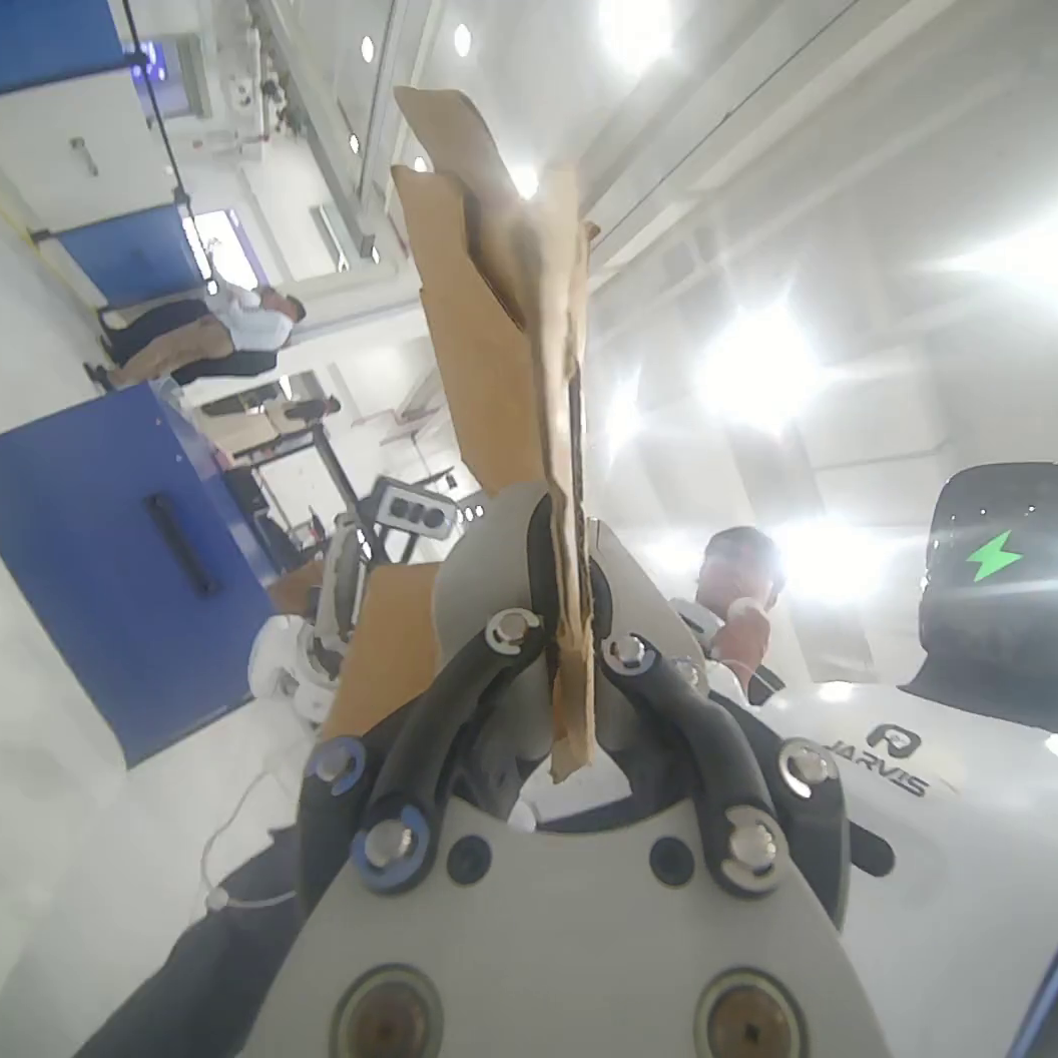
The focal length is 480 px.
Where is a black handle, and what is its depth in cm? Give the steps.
Position in the image: (160, 508)
Edge pixels: (152, 494), (210, 595)
Apparent span = sqrt((210 - 152)^2 + (595 - 494)^2) = 116 px
Actual span ≈ 13.6 cm
Depth = focal length * actual span / apparent span = 480 * 13.6 / 116 = 56.3 cm
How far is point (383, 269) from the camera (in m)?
5.506
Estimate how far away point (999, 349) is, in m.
3.643
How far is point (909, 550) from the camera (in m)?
4.908
